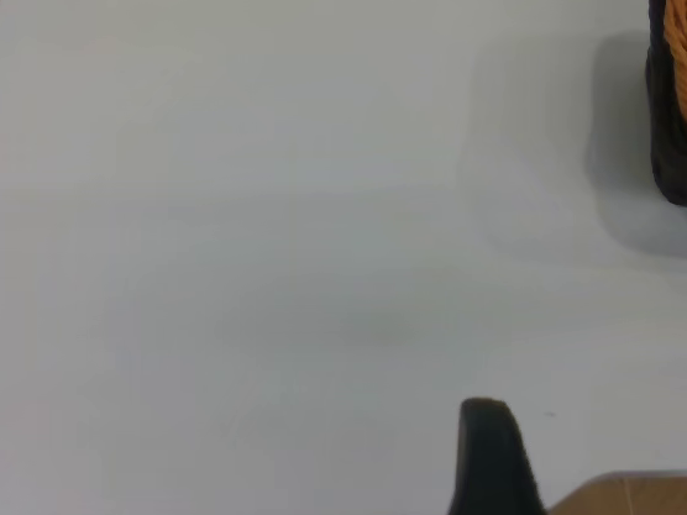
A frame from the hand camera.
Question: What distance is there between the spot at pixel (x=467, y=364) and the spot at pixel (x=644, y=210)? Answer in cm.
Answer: 17.2cm

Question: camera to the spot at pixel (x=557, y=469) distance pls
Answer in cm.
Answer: 45.1cm

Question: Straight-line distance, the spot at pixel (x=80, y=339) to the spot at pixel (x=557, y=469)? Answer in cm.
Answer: 31.4cm

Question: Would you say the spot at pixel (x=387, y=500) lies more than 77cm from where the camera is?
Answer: Nope

